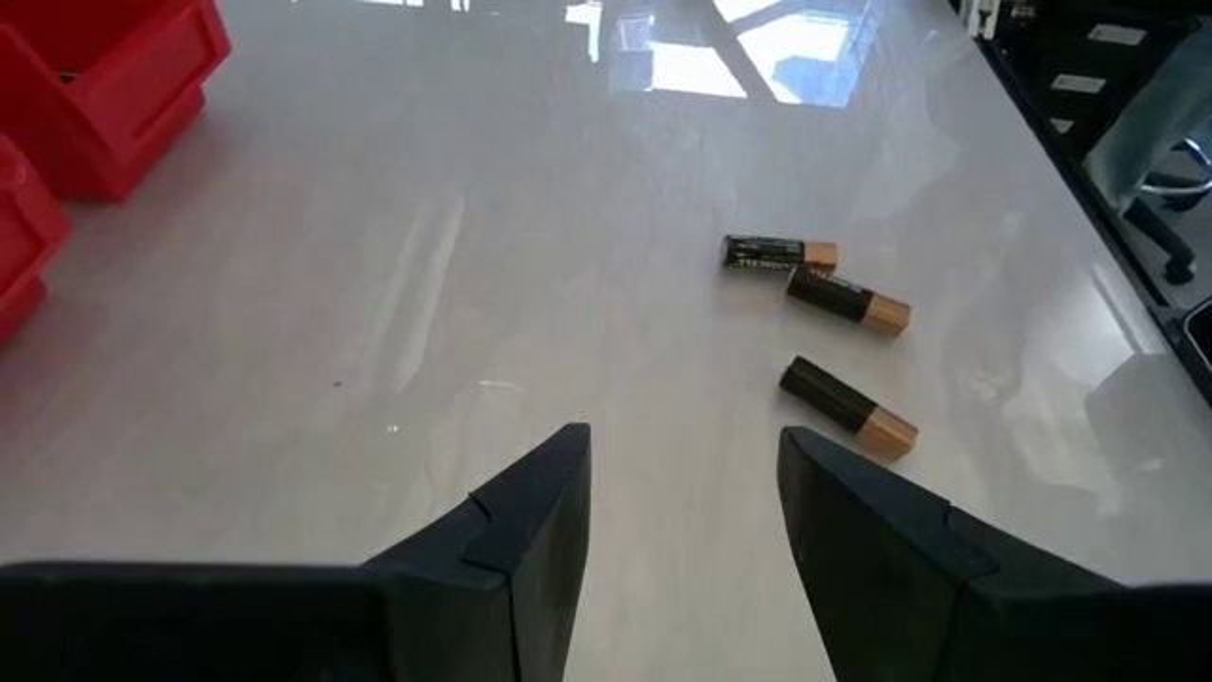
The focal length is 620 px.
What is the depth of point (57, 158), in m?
0.231
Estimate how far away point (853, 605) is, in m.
0.077
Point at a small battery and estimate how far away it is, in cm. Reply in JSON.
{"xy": [750, 252], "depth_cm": 25.8}
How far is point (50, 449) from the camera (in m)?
0.188
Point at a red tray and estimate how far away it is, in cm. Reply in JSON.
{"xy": [106, 59], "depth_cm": 23.1}
